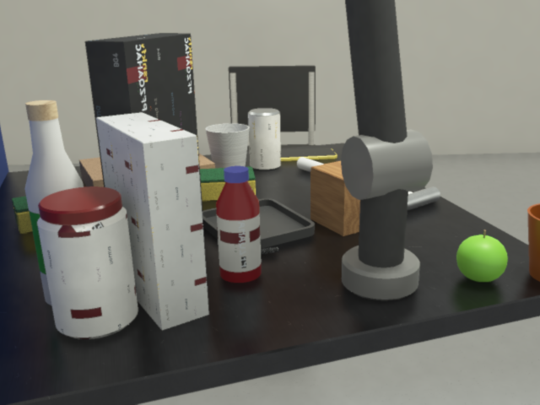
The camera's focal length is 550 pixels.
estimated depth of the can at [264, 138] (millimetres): 1128
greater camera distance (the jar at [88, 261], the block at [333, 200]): block
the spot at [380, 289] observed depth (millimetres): 630
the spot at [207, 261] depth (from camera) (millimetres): 753
